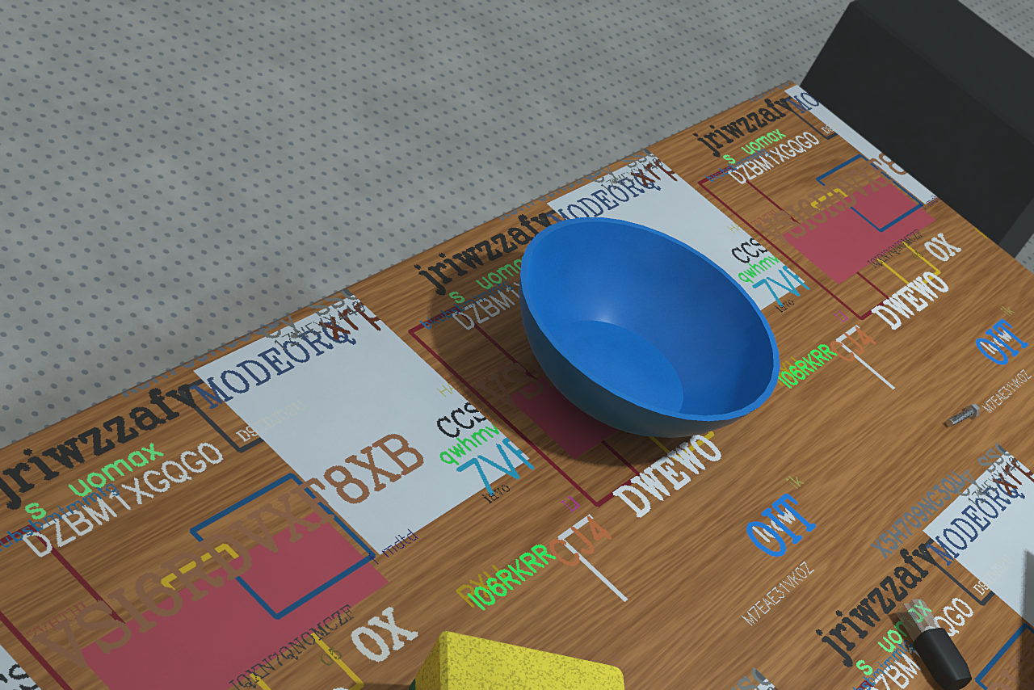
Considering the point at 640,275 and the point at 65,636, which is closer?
the point at 65,636

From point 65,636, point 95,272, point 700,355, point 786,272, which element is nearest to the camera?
point 65,636

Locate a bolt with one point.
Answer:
(964, 414)

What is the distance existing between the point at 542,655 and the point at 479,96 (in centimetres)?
149.8

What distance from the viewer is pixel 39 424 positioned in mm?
1471

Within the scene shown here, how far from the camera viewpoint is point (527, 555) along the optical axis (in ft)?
2.29

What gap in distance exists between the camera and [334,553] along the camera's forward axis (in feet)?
2.17

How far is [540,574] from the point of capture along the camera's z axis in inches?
27.37

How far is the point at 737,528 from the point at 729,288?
0.12 metres

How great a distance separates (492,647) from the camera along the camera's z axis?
61.4 centimetres

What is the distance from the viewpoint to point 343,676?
24.58 inches

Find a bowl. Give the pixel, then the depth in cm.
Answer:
[644, 329], 81.9 cm

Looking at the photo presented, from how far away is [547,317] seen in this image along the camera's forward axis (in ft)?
2.60

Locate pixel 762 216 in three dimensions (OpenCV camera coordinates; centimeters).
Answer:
(12.8, -6.7, 93.8)

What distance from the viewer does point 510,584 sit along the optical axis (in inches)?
26.98

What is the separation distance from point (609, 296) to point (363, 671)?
0.822ft

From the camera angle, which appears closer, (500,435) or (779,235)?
(500,435)

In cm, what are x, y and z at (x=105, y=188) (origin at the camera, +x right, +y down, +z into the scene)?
(-38.8, -14.7, 170.6)

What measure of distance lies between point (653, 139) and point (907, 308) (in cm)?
123.6
